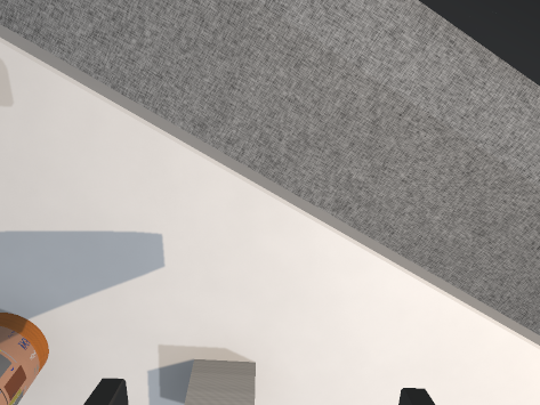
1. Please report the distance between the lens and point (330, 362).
Its depth is about 323 millimetres.
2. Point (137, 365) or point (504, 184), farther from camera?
It's point (504, 184).
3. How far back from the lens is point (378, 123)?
1049 millimetres, roughly.
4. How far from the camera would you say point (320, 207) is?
That's 1117 millimetres.
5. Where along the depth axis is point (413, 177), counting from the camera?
About 1094 millimetres.
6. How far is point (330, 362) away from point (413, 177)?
It comes to 849 millimetres.
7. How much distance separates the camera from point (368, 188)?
1103 millimetres or so.
